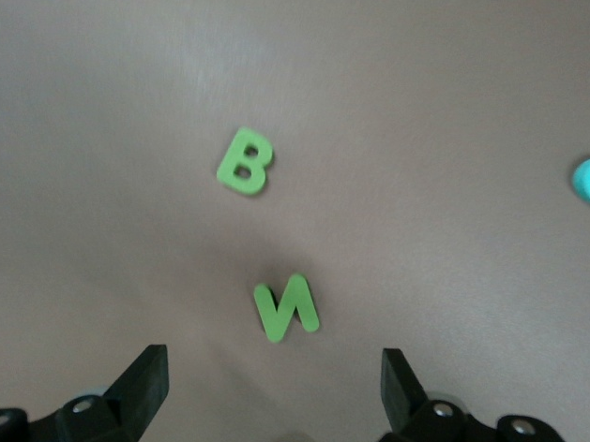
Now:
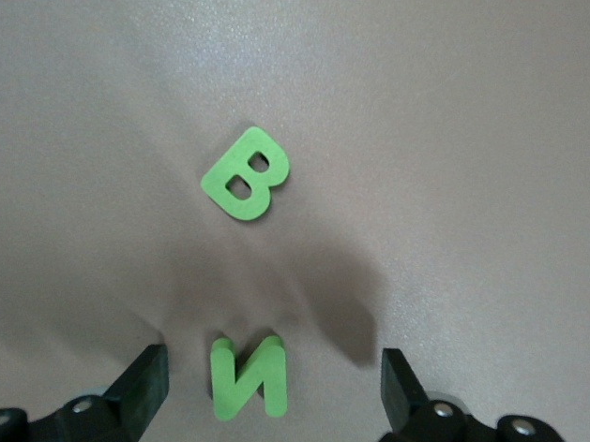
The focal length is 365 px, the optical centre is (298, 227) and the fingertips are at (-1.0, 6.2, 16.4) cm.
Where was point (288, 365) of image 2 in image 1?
[313, 292]
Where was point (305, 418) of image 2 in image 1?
[336, 329]
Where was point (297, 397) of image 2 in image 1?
[326, 315]
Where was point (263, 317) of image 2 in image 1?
[285, 262]
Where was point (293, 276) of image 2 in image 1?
[297, 228]
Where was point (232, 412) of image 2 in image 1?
[280, 335]
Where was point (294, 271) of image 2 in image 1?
[297, 224]
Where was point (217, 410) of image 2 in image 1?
[268, 334]
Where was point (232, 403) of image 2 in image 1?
[278, 327]
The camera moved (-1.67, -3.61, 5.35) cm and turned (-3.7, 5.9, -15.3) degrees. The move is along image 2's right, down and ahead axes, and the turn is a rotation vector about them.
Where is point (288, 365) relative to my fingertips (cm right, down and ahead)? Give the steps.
In image 1: (313, 292)
Lens distortion: small
With the camera's turn undone = (313, 292) rotated by (3.7, -5.9, 15.3) degrees = (261, 265)
Parallax in y = 265 − 365 = -100 px
Pixels from centre = 265 − 227 = 38 px
Depth = (focal length × move down − pixels from centre × move ahead) / parallax = (365 × (-3.61) − 38 × 5.35) / (-100) = (-1317.65 − 203.3) / (-100) = -1520.95 / (-100) = 15.2 cm
Right of the camera = (x − centre x) × depth / focal length = (288 − 298) × 15.2 / 365 = -0.4 cm
Down from the camera = (y − centre y) × depth / focal length = (365 − 227) × 15.2 / 365 = 5.7 cm
Offset = (right, down, depth) − fingertips = (-0.4, 5.7, 15.2) − (-1.0, 6.2, 16.4) = (0.6, -0.5, -1.2) cm
Between the fingers? yes
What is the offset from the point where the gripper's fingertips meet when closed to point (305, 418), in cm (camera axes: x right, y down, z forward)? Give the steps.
In image 1: (336, 329)
Lens distortion: small
With the camera's turn undone = (336, 329) rotated by (3.7, -5.9, 15.3) degrees = (274, 305)
Parallax in y = 305 − 418 = -113 px
Pixels from centre = 305 − 227 = 78 px
Depth = (focal length × move down − pixels from centre × move ahead) / parallax = (365 × (-3.61) − 78 × 5.35) / (-113) = (-1317.65 − 417.3) / (-113) = -1734.95 / (-113) = 15.4 cm
Right of the camera = (x − centre x) × depth / focal length = (305 − 298) × 15.4 / 365 = 0.3 cm
Down from the camera = (y − centre y) × depth / focal length = (418 − 227) × 15.4 / 365 = 8.1 cm
Offset = (right, down, depth) − fingertips = (0.3, 8.1, 15.4) − (-1.0, 6.2, 16.4) = (1.3, 1.9, -1.0) cm
Between the fingers? no
